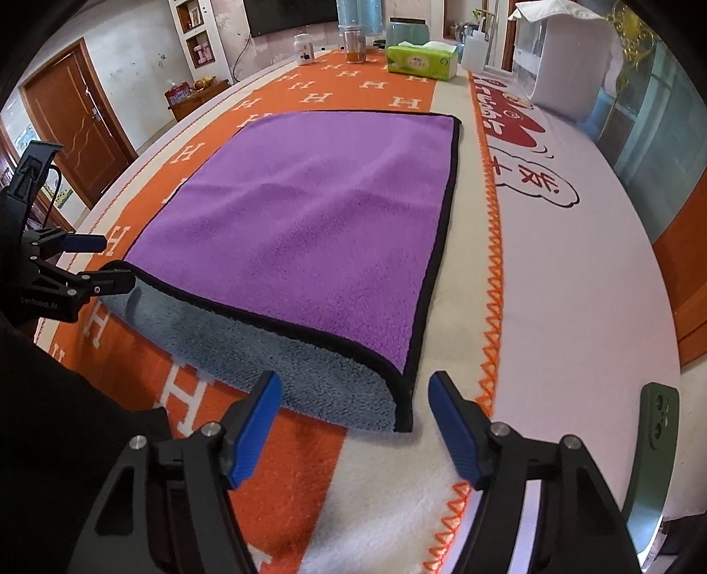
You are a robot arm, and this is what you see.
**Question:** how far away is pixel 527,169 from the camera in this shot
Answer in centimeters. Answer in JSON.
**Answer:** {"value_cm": 22.9}

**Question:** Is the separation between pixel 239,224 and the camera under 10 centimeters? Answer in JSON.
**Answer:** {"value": false}

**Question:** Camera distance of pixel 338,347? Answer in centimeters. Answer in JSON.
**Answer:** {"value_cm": 13.1}

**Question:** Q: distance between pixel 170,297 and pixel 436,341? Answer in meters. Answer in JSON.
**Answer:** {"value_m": 0.182}

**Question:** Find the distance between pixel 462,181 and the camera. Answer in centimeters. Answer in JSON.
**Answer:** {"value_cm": 21.3}

